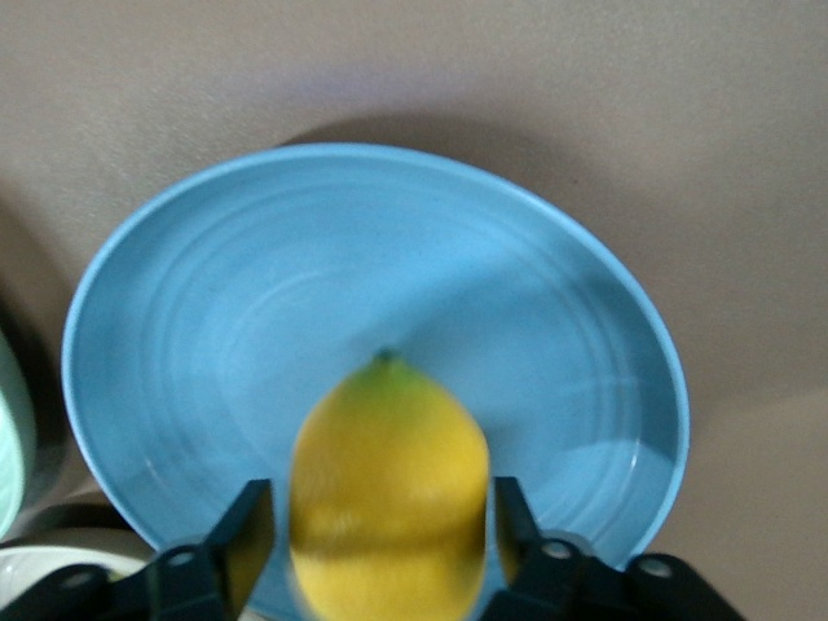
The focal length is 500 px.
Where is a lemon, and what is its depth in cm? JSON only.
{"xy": [388, 490], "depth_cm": 13.3}
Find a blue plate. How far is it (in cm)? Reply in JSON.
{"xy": [196, 324], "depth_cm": 16.8}
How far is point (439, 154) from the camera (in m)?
0.146
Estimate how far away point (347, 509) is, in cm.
13.2
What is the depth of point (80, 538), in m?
0.219
